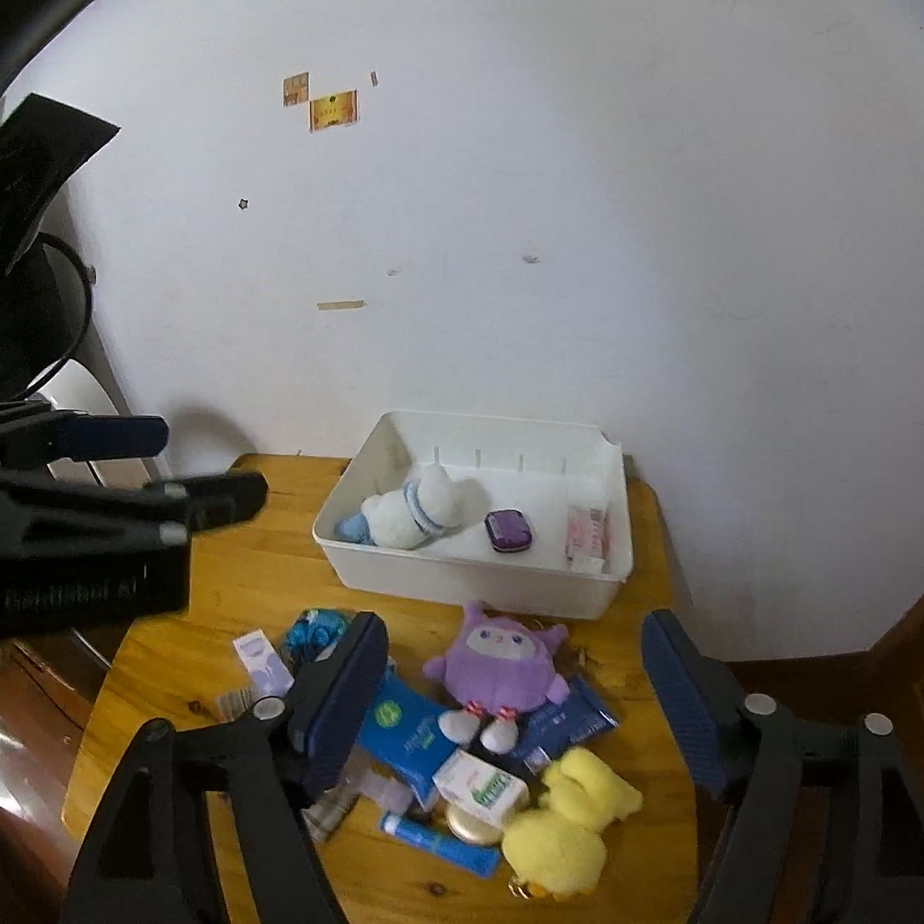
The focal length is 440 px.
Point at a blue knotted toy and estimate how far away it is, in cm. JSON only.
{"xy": [315, 630], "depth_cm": 35.0}
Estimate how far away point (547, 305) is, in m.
0.419
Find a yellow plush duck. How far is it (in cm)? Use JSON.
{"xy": [568, 825], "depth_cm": 22.4}
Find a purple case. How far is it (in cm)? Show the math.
Pixel: (509, 532)
Edges: (501, 510), (516, 553)
Size in the image = √((516 − 501)² + (553 − 510)²) = 46 px
Actual size ≈ 4.9 cm
Distance from the camera = focal length × actual size ÷ size in the image = 440 × 4.9 ÷ 46 = 46.9 cm
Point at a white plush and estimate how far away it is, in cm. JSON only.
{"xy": [415, 512], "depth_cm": 42.5}
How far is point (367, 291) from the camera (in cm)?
42.3
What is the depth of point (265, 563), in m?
0.439
